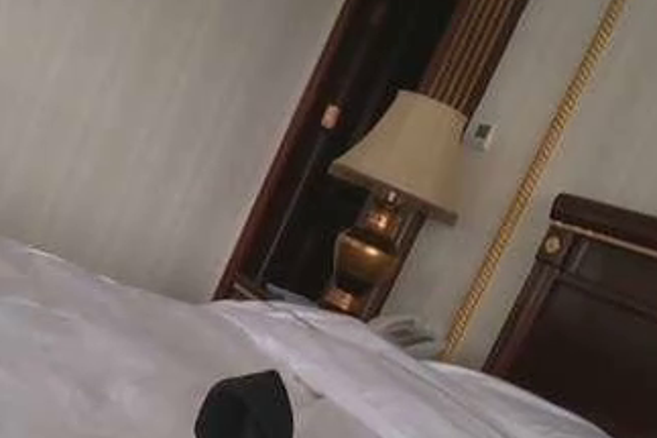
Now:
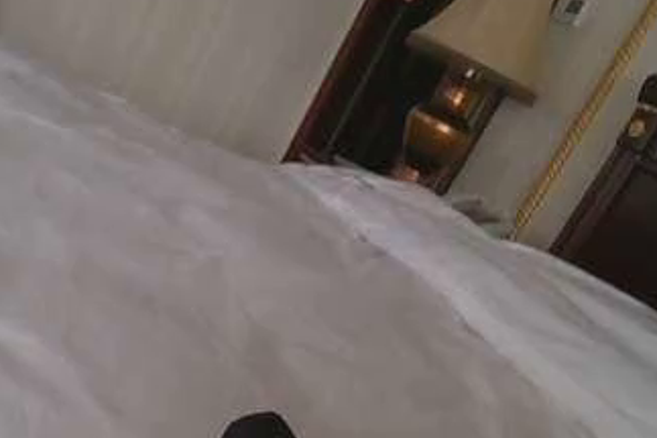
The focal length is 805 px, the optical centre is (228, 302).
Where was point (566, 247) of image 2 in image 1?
[498, 364]
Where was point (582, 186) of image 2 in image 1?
[508, 300]
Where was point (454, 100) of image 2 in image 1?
[379, 224]
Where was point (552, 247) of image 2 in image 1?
[485, 365]
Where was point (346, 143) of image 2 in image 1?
[279, 269]
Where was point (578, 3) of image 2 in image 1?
[486, 127]
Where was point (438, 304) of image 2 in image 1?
out of view
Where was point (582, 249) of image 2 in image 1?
[514, 365]
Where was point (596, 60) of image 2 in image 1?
[508, 180]
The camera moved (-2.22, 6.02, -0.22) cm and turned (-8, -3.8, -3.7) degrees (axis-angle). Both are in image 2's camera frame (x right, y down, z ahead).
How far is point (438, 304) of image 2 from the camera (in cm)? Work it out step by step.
Match in image 1: out of view, so can't triangulate
Estimated depth ≈ 110.1 cm
